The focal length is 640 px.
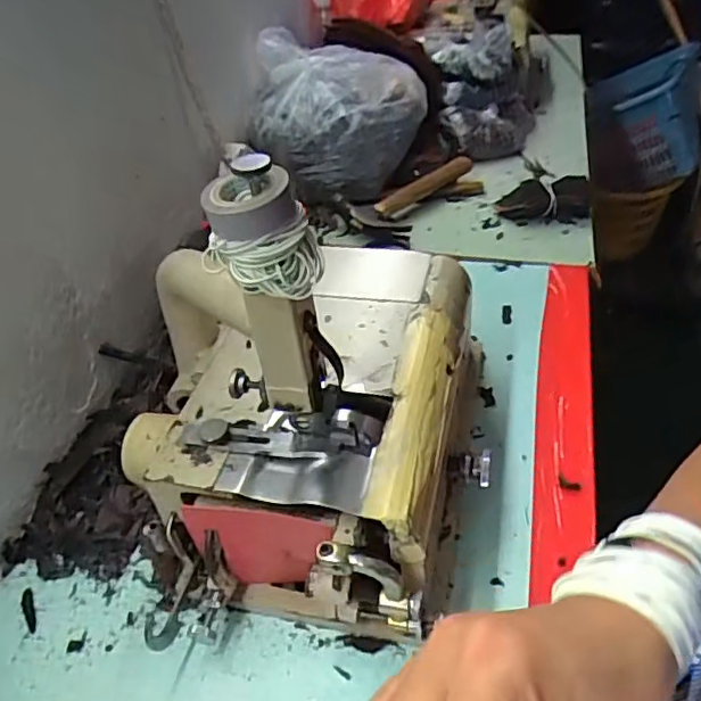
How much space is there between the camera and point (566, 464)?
2.137ft

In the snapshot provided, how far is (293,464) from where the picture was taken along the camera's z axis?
0.503m

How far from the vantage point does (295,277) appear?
0.382m

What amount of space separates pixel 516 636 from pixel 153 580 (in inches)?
18.42

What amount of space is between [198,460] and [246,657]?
0.569 feet

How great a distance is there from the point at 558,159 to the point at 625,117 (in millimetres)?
713

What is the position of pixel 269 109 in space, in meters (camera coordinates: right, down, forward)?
(-0.125, -0.369, 0.982)

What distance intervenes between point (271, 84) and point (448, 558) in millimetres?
770

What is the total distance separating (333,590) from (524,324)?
1.515 ft

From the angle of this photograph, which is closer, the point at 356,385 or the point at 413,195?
the point at 356,385

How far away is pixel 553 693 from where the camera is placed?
0.200 m

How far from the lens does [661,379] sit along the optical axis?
2.059 meters

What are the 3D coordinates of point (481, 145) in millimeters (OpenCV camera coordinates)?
(236, -369, 1152)

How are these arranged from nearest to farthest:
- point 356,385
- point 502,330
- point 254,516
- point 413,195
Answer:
point 254,516 < point 356,385 < point 502,330 < point 413,195

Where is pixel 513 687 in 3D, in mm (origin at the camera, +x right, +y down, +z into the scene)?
(51, 105, 199)

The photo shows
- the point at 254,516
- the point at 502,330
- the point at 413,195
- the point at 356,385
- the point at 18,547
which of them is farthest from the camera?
the point at 413,195

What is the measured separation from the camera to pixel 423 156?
109.2 cm

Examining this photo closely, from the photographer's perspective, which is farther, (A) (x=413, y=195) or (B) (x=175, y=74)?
(A) (x=413, y=195)

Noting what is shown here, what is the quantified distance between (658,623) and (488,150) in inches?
40.78

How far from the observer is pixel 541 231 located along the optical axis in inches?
38.92

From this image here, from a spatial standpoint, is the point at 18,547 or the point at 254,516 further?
the point at 18,547

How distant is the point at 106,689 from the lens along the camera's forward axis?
0.521 meters

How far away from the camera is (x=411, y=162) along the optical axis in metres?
1.090
